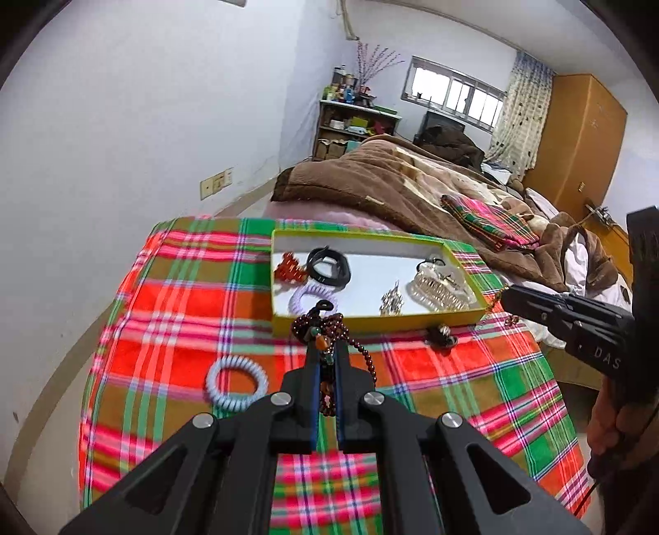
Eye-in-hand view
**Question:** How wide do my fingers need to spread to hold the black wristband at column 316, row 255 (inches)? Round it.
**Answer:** 2 in

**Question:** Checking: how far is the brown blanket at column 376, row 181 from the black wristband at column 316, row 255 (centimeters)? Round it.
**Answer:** 37 cm

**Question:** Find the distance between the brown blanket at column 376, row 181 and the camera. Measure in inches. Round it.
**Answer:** 23 in

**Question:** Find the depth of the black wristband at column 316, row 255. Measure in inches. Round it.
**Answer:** 13 in

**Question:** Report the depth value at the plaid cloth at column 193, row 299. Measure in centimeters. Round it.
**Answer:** 25 cm

